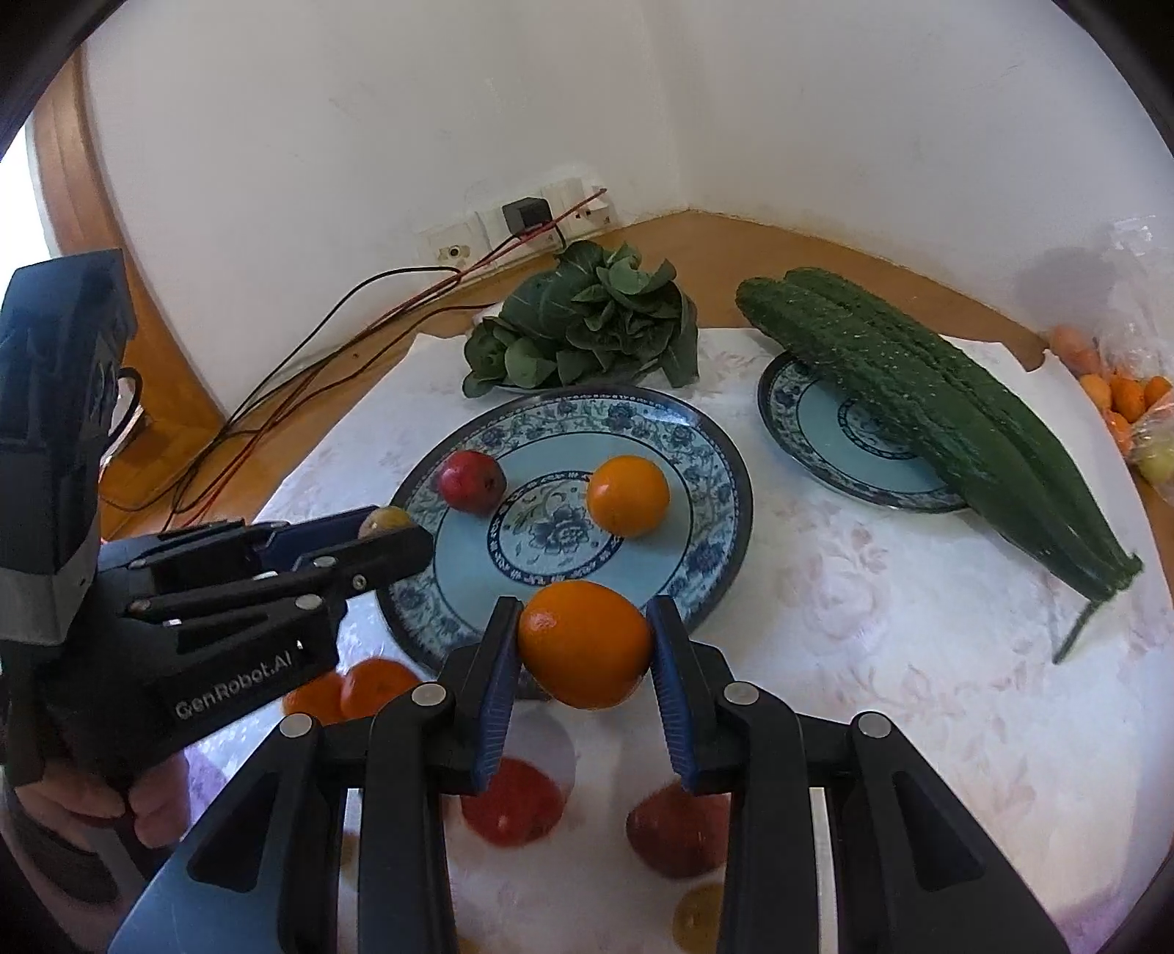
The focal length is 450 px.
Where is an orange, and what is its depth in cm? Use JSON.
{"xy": [585, 641], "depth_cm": 9.9}
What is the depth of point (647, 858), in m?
0.10
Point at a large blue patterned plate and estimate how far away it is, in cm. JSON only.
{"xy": [548, 442], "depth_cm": 25.0}
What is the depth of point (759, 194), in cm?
48.0
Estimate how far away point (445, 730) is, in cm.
7.2
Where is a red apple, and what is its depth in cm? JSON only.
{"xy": [470, 481], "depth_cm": 20.9}
